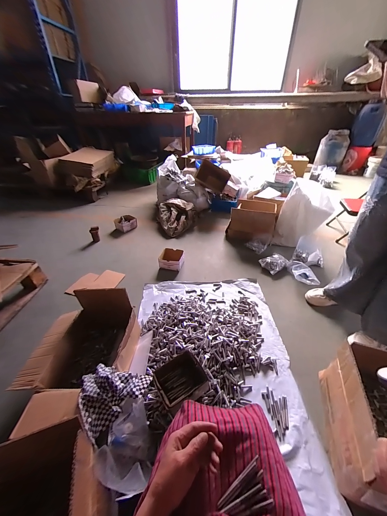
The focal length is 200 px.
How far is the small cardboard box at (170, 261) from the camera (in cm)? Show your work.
Edges: (158, 260), (183, 260)
Physical size ≈ 18.1 cm
Size in the image = 183 - 158 = 25 px
Distance from the camera = focal length × physical size / size in the image = 200 × 18.1 / 25 = 144.8 cm
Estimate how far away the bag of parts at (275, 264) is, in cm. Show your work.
Edges: (263, 269), (283, 257)
Physical size ≈ 16.8 cm
Size in the image = √((283 - 263)² + (269 - 257)²) = 23 px
Distance from the camera = focal length × physical size / size in the image = 200 × 16.8 / 23 = 146.1 cm
